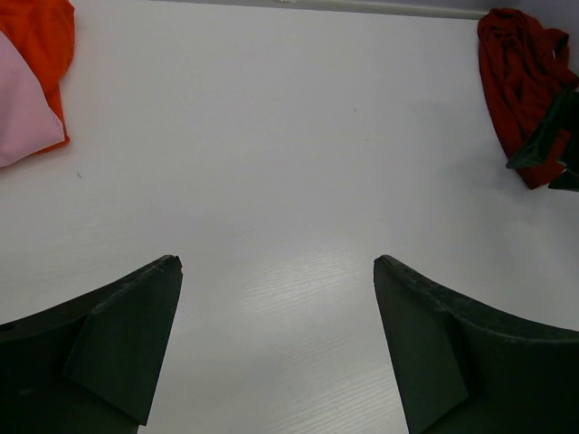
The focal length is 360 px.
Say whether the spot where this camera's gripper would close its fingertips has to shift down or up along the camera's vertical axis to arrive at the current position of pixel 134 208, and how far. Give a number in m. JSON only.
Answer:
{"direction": "up", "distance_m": 0.030}

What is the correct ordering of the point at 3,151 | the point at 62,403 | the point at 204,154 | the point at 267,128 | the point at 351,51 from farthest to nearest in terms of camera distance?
the point at 351,51
the point at 267,128
the point at 204,154
the point at 3,151
the point at 62,403

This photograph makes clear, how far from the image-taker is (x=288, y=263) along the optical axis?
1.304 feet

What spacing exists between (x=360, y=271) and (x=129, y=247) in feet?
0.840

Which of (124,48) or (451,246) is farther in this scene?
(451,246)

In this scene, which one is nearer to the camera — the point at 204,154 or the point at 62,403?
the point at 62,403

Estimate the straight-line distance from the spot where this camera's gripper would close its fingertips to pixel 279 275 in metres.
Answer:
0.243

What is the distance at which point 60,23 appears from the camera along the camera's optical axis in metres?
0.382

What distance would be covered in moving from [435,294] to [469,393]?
30 mm

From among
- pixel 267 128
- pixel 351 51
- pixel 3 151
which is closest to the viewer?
pixel 3 151

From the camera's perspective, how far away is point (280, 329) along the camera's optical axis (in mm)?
369

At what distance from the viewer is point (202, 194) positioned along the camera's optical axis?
392 millimetres

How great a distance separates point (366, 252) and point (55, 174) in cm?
34.9

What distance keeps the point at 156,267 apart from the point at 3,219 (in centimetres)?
29.1

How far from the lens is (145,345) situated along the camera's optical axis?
0.369 feet

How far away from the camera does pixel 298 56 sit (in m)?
0.513

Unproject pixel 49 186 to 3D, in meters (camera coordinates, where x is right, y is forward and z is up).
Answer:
(-0.237, 0.342, 0.035)

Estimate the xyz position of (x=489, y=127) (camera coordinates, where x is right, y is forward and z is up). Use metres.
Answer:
(0.342, 0.607, 0.163)

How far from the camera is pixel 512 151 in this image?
0.595m

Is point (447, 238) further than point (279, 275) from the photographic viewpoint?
Yes

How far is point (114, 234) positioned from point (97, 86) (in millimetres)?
178

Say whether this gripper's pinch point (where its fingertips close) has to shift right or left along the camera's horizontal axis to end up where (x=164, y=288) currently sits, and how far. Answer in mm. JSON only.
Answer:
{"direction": "left", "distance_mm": 41}

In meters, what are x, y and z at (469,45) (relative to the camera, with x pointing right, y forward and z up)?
(0.343, 0.676, 0.341)

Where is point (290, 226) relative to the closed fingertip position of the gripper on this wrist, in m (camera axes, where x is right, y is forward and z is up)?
(0.004, 0.265, 0.011)

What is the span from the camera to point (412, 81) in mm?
579

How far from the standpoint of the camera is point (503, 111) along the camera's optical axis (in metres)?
0.619

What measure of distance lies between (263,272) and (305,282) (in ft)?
0.160
